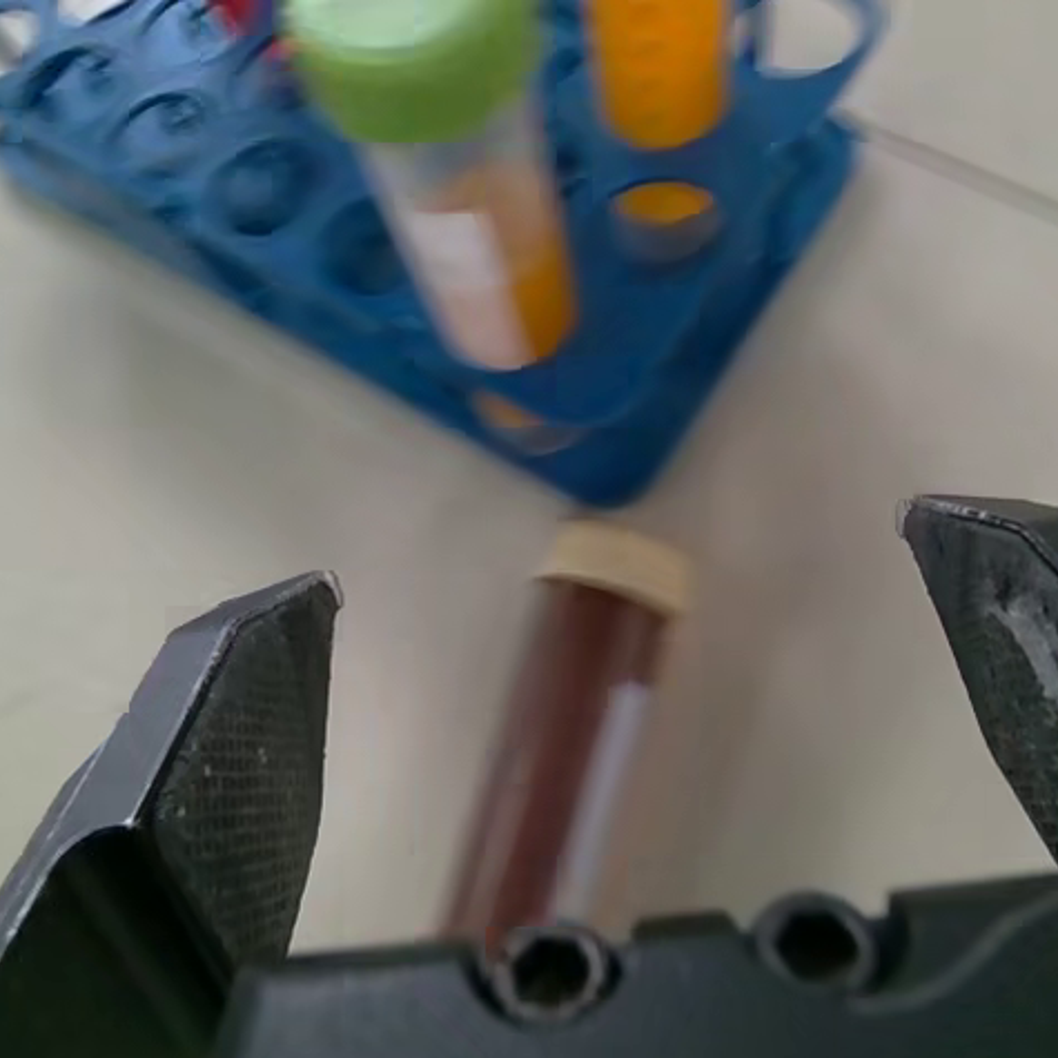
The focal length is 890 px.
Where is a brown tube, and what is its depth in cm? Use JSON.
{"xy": [569, 738], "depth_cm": 17.7}
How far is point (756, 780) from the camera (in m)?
0.185
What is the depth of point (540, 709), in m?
0.180
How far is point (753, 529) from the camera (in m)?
0.207
